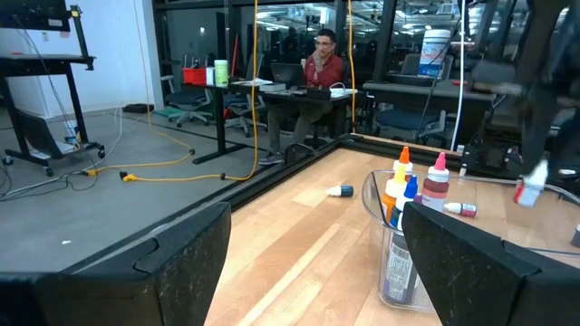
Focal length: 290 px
the tiny red food coloring bottle located at (528, 188) L/R of the fingertips: Right.
TCP advance needed to reach the tiny red food coloring bottle located at (528, 188): 0.188 m.
